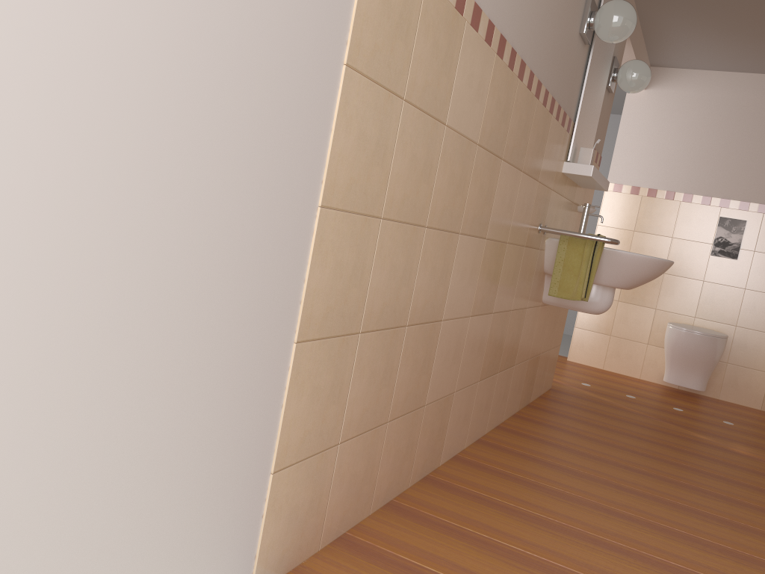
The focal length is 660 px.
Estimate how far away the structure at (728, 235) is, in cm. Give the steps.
Edges: (733, 218), (723, 257)
Actual size ≈ 28.0 cm
Size in pixels = sqrt((733 - 723)^2 + (257 - 218)^2) = 40 px
Distance = focal length * actual size / size in pixels = 660 * 28.0 / 40 = 462.0 cm
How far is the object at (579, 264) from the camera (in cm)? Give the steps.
Edges: (581, 237), (568, 300)
Actual size ≈ 27.8 cm
Size in pixels = sqrt((581 - 568)^2 + (300 - 237)^2) = 64 px
Distance = focal length * actual size / size in pixels = 660 * 27.8 / 64 = 286.7 cm
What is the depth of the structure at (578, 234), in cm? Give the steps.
Edges: (538, 227), (619, 242)
Actual size ≈ 35.6 cm
Size in pixels = sqrt((619 - 538)^2 + (242 - 227)^2) = 82 px
Distance = focal length * actual size / size in pixels = 660 * 35.6 / 82 = 286.5 cm
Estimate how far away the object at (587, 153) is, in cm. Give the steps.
Edges: (599, 138), (590, 165)
Actual size ≈ 13.0 cm
Size in pixels = sqrt((599 - 590)^2 + (165 - 138)^2) = 28 px
Distance = focal length * actual size / size in pixels = 660 * 13.0 / 28 = 306.4 cm
